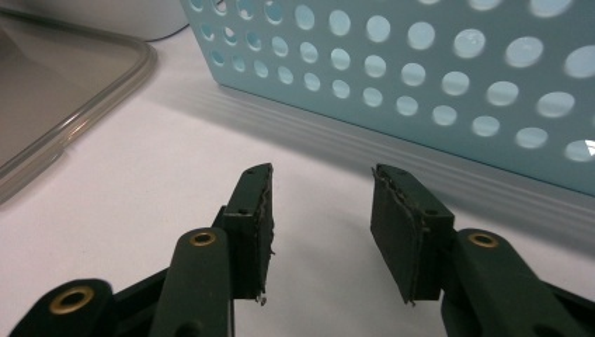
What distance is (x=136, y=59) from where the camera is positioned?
0.217 meters

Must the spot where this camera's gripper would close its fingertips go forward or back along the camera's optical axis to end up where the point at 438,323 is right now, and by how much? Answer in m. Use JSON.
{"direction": "back", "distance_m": 0.018}

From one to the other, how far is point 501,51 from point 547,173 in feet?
0.180

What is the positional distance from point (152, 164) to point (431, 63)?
0.134 m

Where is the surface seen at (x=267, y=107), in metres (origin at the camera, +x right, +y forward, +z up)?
(-0.016, 0.170, 0.034)

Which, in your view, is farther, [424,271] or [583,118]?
[583,118]

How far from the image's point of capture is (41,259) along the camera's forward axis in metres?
0.127

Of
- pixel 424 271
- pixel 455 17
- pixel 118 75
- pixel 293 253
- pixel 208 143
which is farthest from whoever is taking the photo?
pixel 118 75

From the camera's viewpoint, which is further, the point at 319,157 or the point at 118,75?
the point at 118,75

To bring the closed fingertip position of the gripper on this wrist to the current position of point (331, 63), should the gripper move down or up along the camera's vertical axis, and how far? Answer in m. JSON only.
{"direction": "up", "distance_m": 0.051}

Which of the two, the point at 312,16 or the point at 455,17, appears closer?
the point at 455,17

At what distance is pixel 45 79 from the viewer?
216mm

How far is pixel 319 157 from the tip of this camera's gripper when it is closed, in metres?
0.033

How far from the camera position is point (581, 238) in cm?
10.6

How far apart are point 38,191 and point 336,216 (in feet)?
0.484

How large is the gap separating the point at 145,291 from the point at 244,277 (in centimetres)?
2.1

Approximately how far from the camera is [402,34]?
0.104m

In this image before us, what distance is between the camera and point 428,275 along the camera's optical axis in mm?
70

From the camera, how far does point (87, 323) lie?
48mm

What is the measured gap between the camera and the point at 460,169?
12.9cm

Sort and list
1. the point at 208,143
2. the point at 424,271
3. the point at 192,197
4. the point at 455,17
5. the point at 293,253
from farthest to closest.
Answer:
the point at 208,143, the point at 192,197, the point at 293,253, the point at 455,17, the point at 424,271

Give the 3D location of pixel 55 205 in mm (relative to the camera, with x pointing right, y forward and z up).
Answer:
(-115, 144, -18)

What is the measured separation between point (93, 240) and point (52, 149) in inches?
2.91

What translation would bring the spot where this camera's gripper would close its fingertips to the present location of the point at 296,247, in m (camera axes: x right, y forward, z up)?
(-0.009, 0.004, -0.024)

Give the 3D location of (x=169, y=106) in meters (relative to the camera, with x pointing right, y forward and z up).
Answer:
(-0.076, 0.182, 0.037)

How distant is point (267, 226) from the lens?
83 mm
